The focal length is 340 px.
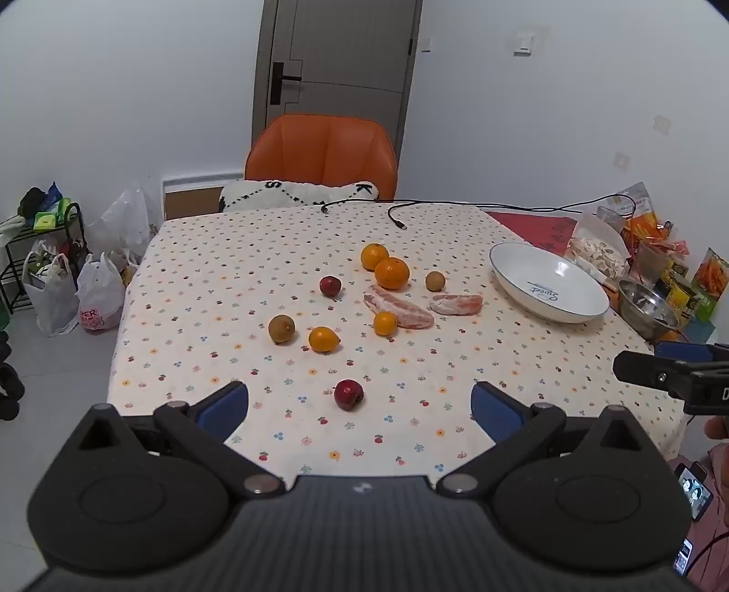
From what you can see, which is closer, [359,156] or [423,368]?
[423,368]

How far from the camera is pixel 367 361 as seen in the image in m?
0.328

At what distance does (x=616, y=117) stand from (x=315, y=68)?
144.6 centimetres

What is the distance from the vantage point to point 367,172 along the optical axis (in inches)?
40.04

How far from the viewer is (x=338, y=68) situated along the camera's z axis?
1515 millimetres

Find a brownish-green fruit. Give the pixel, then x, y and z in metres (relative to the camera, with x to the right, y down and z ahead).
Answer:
[281,329], at (-0.078, 0.024, 0.322)

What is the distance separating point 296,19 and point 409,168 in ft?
3.605

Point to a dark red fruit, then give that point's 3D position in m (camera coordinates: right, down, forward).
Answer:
(349, 395), at (-0.011, 0.073, 0.267)

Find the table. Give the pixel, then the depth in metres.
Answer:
(219, 283), 0.404 metres

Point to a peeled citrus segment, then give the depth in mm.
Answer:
[401,312], 369 mm

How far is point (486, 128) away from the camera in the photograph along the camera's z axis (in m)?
1.282

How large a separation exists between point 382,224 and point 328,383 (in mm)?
402

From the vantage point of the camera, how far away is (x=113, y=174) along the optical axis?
4.352ft

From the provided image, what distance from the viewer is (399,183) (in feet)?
6.623

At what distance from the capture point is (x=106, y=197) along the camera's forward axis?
4.501ft

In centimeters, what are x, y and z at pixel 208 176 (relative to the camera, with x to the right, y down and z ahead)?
(-82.0, -68.0, 158.7)

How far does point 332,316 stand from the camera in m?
0.379

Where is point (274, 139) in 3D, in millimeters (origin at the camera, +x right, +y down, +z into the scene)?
(-280, -528, 968)

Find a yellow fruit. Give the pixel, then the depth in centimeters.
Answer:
(324,339), 32.1 centimeters

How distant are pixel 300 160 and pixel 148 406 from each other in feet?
3.153

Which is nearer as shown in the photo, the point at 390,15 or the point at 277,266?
the point at 277,266

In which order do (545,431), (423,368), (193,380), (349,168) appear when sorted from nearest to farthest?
(545,431), (193,380), (423,368), (349,168)
